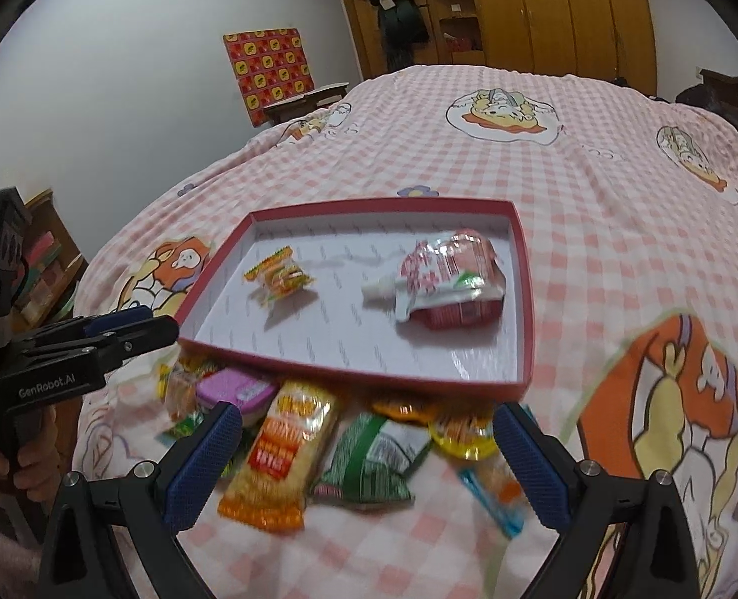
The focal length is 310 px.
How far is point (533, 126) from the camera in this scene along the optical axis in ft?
1.710

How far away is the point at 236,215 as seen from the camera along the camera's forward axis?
1.310 ft

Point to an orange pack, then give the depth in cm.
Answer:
[286, 450], 15.2 cm

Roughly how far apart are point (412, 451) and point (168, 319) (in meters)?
0.163

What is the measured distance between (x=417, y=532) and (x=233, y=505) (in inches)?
4.16

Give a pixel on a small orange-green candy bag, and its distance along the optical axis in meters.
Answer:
[279, 275], 0.251 meters

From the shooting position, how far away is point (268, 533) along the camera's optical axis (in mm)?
130

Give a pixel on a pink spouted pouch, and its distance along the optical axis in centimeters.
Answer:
(444,280), 19.6 centimeters

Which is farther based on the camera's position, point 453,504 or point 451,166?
point 451,166

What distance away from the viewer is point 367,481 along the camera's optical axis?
131mm

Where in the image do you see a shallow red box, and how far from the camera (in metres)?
[349,373], 0.169 metres

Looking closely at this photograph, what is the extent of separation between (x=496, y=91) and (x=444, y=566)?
925 millimetres

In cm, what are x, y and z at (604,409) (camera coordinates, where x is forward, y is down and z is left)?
(13.9, 6.5, -14.5)

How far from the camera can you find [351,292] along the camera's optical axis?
0.825 feet

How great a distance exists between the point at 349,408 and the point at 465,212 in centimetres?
19.6

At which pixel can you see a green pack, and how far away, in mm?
(374, 455), 137 mm

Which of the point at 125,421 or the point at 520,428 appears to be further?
the point at 125,421

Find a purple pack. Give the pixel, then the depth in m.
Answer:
[237,387], 0.182 m

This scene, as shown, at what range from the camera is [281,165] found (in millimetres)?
545

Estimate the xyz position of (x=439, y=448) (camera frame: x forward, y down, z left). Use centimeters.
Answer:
(15.7, 8.5, -4.0)

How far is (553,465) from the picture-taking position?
64 mm

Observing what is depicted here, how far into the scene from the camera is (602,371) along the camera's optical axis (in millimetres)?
155

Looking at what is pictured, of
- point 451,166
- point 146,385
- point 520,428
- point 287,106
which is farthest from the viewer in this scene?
point 287,106
